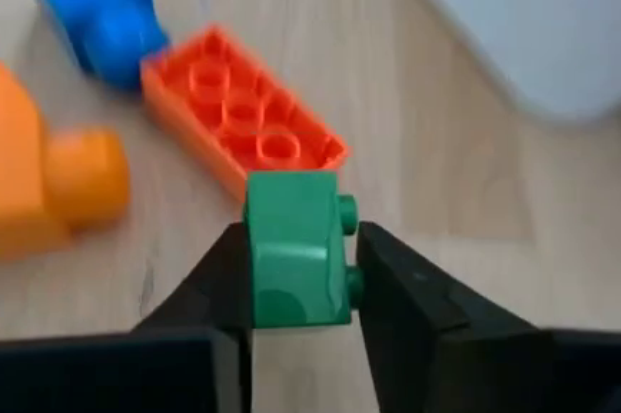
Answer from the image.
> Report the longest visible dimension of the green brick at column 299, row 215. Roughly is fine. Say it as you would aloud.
Three centimetres.
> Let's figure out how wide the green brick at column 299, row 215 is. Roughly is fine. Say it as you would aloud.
Two centimetres.
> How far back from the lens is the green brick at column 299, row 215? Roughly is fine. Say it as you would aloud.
Ten centimetres.
